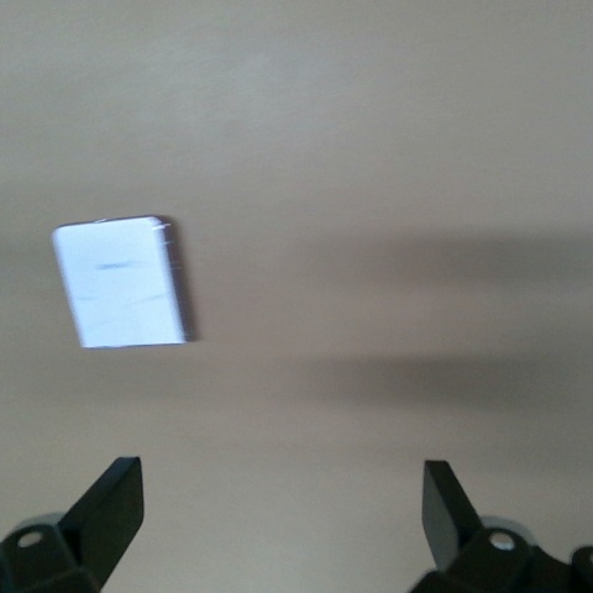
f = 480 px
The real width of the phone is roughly eight centimetres.
